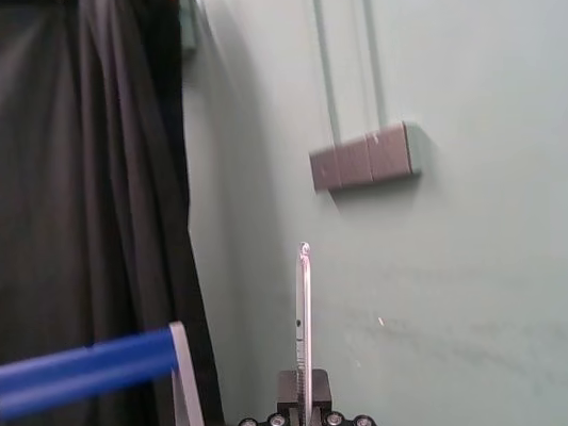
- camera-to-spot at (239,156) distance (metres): 1.268
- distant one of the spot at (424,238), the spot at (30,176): spot at (30,176)
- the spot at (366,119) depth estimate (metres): 0.849
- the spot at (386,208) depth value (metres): 0.832
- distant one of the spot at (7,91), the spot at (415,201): spot at (7,91)
